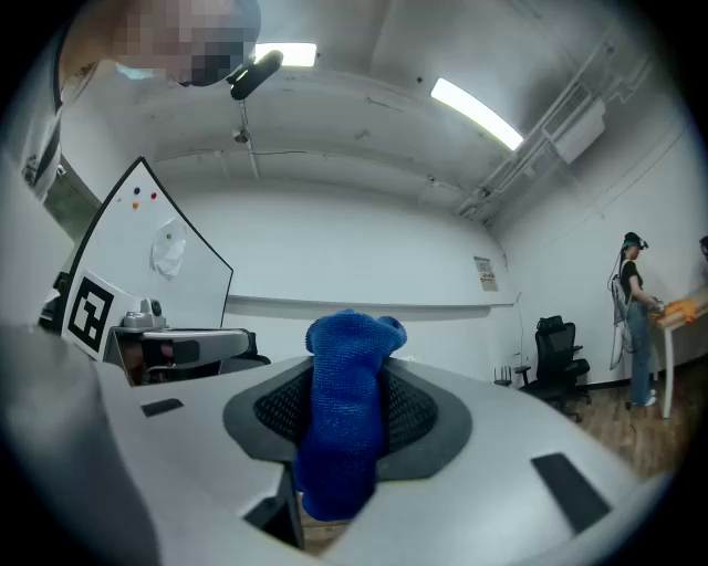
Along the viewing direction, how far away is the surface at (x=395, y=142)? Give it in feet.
It's roughly 5.8 feet from the lens.
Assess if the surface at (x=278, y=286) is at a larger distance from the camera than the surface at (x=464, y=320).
No.
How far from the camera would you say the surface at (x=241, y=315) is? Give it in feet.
The surface at (x=241, y=315) sits about 4.4 feet away.
